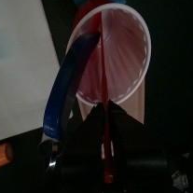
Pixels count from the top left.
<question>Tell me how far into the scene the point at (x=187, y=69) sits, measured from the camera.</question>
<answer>Roughly 34 cm.</answer>
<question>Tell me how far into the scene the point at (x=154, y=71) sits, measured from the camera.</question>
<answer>Roughly 33 cm.</answer>
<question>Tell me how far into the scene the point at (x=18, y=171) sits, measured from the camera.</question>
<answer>Roughly 42 cm.</answer>
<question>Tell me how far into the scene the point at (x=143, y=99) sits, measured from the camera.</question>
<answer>Roughly 35 cm.</answer>
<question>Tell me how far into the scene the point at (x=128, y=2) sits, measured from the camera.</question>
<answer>Roughly 24 cm.</answer>
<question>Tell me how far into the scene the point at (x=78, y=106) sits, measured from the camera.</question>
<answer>Roughly 34 cm.</answer>
